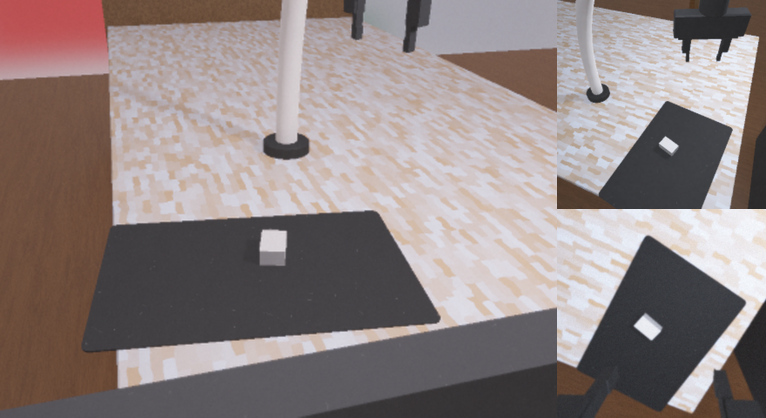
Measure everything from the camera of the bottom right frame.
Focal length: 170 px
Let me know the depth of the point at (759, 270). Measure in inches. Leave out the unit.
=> 13.4
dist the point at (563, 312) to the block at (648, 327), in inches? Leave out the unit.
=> 8.5
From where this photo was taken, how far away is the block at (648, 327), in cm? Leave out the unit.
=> 40.4
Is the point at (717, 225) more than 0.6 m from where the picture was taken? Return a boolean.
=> False
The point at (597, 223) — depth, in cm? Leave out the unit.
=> 37.7
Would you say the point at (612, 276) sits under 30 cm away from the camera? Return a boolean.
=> False
